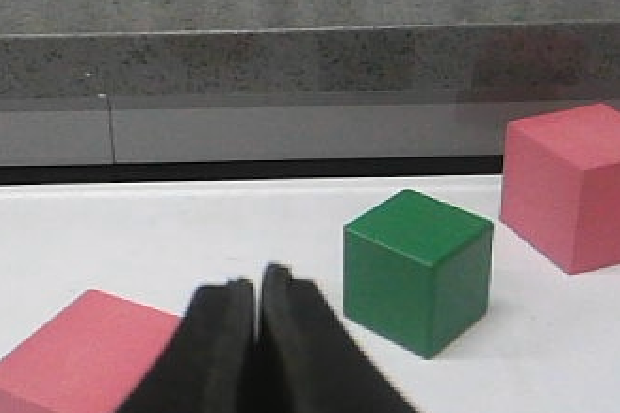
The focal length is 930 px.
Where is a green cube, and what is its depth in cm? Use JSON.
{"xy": [415, 272], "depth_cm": 39.2}
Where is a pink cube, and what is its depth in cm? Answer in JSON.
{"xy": [74, 387], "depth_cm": 30.4}
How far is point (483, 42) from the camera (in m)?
0.520
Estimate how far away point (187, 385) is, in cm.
8.6
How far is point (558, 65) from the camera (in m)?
0.525
